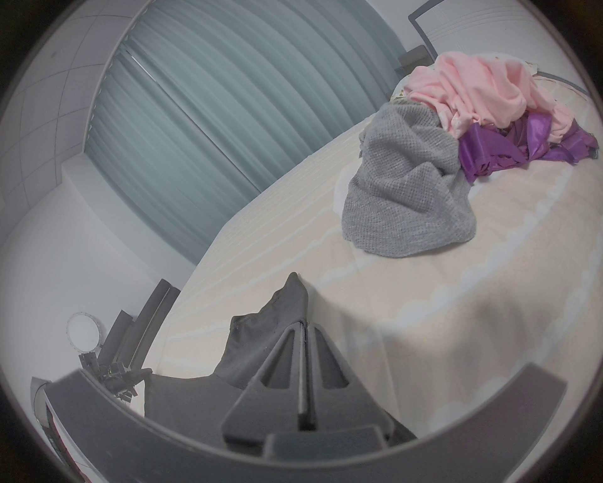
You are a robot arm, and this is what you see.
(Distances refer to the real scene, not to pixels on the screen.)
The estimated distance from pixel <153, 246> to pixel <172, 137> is 1.552 meters.
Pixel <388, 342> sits 0.100 meters from the camera.
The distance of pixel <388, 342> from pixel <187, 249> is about 2.612 meters.
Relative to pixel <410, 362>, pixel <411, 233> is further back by 0.043 meters.
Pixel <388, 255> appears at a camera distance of 0.139 meters.
